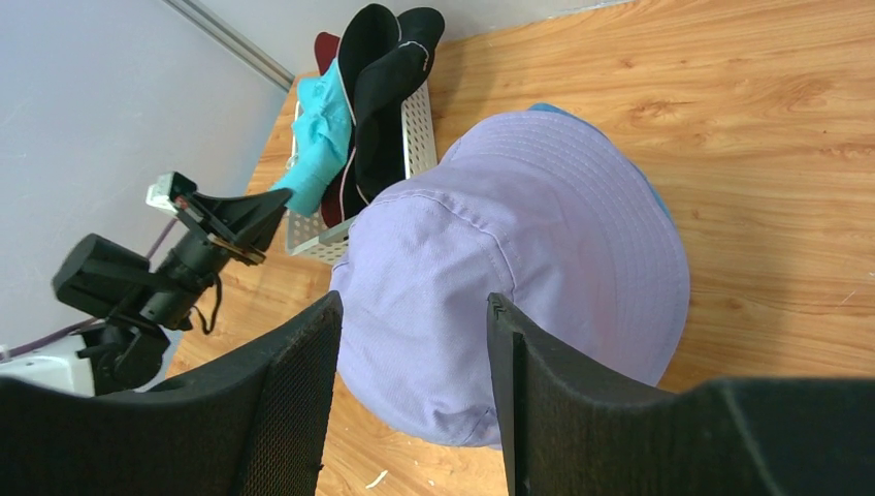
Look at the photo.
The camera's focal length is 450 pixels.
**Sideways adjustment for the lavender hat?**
5.5 cm to the right

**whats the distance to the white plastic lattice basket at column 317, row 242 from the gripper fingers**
42.3 cm

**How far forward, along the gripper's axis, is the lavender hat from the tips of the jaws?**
6.9 cm

